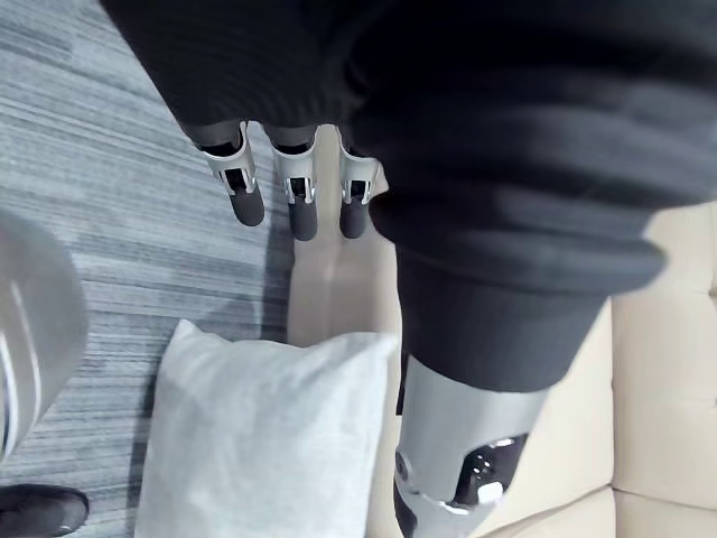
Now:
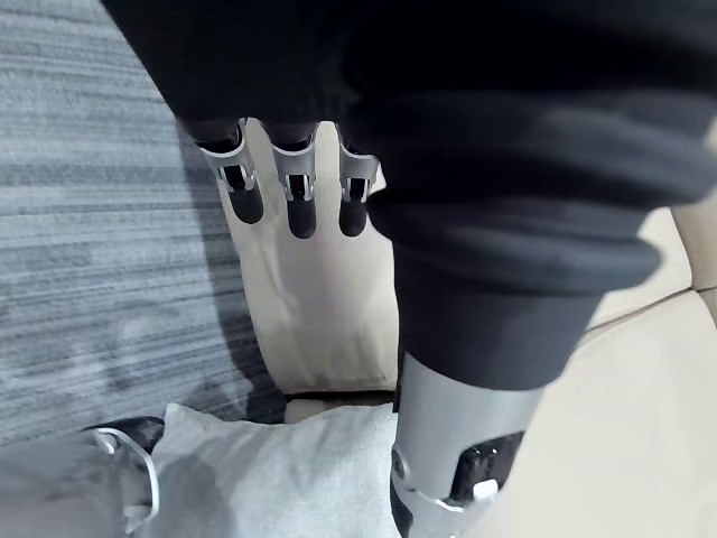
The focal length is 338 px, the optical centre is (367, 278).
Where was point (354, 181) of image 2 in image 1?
on the gripper
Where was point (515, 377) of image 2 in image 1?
on the gripper
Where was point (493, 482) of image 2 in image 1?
on the gripper
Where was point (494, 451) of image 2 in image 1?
on the gripper
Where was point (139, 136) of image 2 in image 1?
[251, 240]
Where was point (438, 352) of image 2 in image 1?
on the gripper
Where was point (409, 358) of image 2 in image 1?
on the gripper
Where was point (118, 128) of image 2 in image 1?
[238, 231]
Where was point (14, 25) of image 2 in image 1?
hidden
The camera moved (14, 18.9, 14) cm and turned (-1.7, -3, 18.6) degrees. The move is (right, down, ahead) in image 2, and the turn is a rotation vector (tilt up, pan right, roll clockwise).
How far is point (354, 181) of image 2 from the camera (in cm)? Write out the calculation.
Match in image 1: it moves with the camera, so can't triangulate
Depth ≈ 14.9 cm
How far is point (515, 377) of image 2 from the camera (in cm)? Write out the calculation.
Match in image 1: it moves with the camera, so can't triangulate
Depth ≈ 6.0 cm
